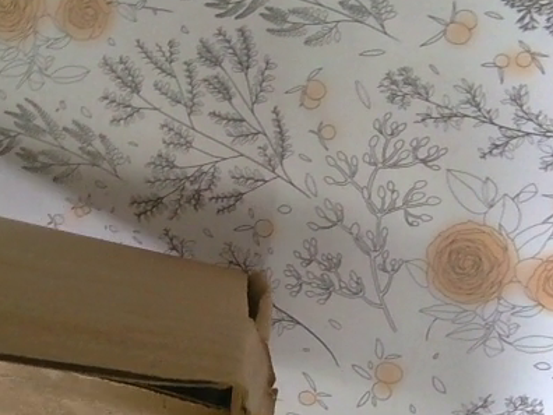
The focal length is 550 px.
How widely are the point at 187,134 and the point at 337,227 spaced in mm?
85

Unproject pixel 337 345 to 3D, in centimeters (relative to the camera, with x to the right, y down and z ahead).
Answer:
(3.0, 6.9, 27.1)

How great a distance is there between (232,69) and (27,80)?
10.7cm

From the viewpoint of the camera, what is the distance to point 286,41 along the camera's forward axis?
0.849ft

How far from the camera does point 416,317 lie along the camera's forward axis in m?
0.266

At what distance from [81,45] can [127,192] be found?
0.251 ft

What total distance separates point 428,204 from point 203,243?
109 mm

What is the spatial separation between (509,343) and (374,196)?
0.094m

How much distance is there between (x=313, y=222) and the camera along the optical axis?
266 mm

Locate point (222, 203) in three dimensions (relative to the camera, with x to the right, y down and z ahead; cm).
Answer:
(-2.7, -0.2, 26.9)

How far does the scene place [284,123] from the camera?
263 millimetres

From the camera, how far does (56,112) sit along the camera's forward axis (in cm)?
27.3

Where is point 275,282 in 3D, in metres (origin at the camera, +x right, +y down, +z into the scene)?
(-0.001, 0.038, 0.271)

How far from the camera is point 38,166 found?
10.88 inches

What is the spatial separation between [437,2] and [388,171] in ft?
0.251

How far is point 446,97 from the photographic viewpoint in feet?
0.837

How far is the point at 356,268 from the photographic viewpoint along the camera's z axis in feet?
0.874

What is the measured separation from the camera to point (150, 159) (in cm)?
27.1
